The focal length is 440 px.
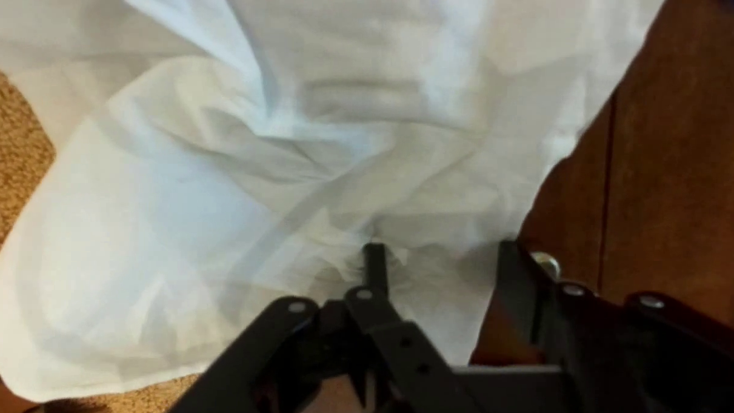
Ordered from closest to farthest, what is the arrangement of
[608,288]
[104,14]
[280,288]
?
[104,14] < [280,288] < [608,288]

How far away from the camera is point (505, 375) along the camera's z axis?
0.095m

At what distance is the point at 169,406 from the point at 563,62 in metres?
0.201

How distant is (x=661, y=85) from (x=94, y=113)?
16.7 cm

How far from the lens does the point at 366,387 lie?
0.106m

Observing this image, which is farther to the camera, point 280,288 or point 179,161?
point 280,288

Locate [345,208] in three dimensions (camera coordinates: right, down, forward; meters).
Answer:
(-0.007, 0.001, 0.148)

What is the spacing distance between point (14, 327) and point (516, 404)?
12.7 centimetres

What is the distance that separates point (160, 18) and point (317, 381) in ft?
0.332

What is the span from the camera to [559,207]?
0.536 feet

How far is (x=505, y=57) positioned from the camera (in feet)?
0.429

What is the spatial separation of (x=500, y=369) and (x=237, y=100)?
0.095m

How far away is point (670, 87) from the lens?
14.4cm

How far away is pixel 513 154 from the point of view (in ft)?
0.477

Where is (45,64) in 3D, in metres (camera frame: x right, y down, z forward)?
(-0.084, -0.037, 0.116)

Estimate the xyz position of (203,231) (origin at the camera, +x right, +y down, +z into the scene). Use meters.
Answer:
(-0.050, 0.008, 0.137)

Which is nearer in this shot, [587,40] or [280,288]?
[587,40]

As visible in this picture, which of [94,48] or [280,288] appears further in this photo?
[280,288]

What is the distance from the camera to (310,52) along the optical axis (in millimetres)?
123

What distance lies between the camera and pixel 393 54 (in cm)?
12.5

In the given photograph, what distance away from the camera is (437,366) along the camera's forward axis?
0.089 meters

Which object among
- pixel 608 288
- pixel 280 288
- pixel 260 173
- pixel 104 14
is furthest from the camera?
pixel 608 288

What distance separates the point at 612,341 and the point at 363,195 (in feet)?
0.267
